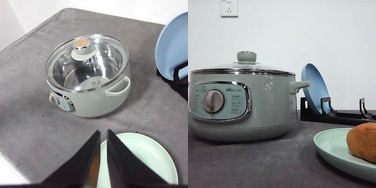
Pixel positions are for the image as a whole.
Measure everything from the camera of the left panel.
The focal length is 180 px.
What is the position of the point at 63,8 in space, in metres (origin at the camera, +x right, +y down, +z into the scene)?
(-0.190, -0.532, 1.117)

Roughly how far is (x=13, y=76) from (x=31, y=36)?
0.293 metres

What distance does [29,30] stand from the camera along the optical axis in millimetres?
1564

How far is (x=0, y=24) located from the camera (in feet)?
4.732

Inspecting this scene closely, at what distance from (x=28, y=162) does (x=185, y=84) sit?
1.659 feet

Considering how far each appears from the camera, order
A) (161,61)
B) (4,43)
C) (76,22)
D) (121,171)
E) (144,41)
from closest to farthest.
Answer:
(121,171)
(161,61)
(144,41)
(76,22)
(4,43)

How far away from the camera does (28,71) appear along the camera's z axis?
2.440ft

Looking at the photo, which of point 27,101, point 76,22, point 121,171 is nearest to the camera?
point 121,171

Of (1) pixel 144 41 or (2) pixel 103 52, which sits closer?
(2) pixel 103 52

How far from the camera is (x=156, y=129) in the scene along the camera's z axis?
473 mm

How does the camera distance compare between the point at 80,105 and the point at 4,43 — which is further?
the point at 4,43

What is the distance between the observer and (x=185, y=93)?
1.661ft

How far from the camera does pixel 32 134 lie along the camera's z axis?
54.3cm

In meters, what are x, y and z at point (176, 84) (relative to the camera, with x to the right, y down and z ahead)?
(0.251, -0.029, 0.526)

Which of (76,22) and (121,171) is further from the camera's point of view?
(76,22)

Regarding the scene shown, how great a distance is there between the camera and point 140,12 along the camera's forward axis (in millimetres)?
820

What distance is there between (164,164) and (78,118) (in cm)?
27.1

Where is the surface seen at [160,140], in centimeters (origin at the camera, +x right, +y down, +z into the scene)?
(17.3, 12.0, 45.2)

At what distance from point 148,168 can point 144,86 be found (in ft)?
1.742

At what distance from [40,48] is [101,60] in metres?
0.389

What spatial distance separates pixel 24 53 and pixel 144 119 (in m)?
0.625

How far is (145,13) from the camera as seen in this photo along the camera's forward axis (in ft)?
2.635

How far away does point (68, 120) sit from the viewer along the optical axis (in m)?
0.549
